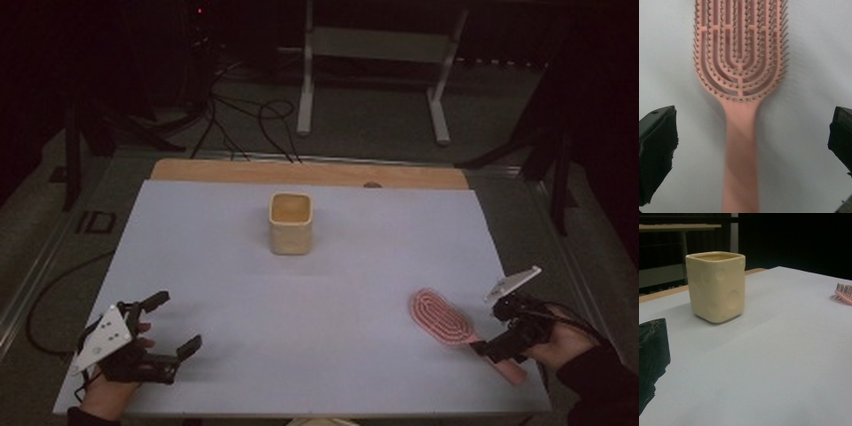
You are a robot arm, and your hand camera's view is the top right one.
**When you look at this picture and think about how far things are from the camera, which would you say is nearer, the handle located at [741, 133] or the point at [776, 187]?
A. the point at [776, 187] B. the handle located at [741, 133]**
B. the handle located at [741, 133]

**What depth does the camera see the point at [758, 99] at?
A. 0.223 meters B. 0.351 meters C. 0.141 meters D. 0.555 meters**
C. 0.141 meters

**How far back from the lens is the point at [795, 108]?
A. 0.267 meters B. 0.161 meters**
B. 0.161 meters

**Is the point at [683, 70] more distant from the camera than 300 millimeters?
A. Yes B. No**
B. No

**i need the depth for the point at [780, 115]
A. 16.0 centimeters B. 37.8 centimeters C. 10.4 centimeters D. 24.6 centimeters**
A. 16.0 centimeters

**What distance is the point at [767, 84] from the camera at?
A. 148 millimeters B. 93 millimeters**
A. 148 millimeters

